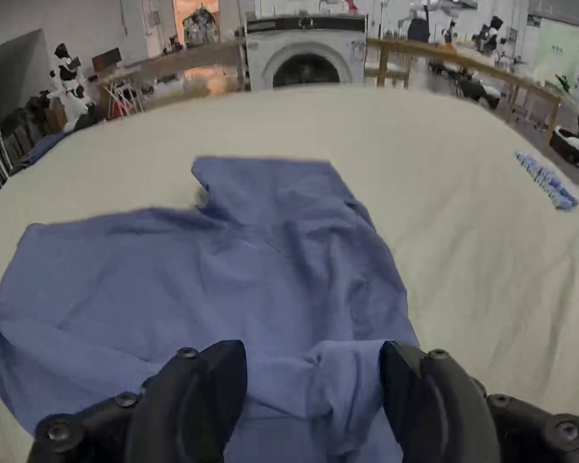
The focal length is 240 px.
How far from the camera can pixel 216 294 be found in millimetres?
213

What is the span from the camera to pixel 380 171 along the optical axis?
32.8cm

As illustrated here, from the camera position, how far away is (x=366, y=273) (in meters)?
0.20

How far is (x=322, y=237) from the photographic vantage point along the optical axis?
0.22 m

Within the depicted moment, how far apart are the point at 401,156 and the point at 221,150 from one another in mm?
307

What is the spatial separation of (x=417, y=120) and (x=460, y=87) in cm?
389.8

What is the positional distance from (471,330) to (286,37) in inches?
50.45

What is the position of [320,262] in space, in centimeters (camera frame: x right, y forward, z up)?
(2.6, 20.3, -2.6)

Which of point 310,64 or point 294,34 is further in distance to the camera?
point 310,64

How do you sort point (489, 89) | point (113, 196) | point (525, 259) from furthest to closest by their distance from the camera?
1. point (489, 89)
2. point (113, 196)
3. point (525, 259)

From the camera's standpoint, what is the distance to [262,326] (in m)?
0.19

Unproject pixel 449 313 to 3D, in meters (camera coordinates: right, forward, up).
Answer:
(0.140, 0.177, -0.072)

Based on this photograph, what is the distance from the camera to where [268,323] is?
7.54 inches

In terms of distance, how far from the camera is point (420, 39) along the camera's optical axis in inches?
46.22

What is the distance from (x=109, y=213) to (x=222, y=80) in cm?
168.7

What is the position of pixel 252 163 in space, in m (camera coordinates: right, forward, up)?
(-0.049, 0.312, 0.089)

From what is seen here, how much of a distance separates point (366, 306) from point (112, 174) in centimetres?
51.0

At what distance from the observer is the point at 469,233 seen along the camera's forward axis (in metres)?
0.24

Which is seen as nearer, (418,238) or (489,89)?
(418,238)

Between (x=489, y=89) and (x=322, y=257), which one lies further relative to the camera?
(x=489, y=89)

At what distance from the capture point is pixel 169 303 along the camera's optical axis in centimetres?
21.1

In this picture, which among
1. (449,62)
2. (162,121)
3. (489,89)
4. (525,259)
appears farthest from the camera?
(489,89)

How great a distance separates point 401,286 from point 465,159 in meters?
0.33
